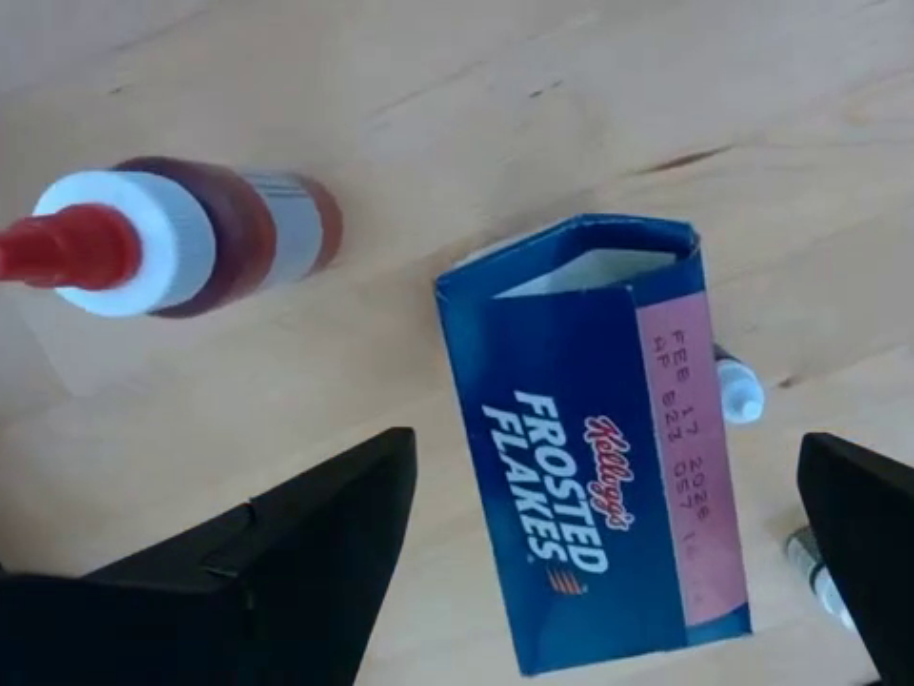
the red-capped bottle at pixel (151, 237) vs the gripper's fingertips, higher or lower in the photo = higher
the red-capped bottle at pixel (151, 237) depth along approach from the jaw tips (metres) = 0.016
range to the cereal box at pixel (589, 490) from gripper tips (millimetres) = 13
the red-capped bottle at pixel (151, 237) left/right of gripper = left
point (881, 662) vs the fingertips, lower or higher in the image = lower
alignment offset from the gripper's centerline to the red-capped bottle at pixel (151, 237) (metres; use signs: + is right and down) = (-0.084, -0.036)
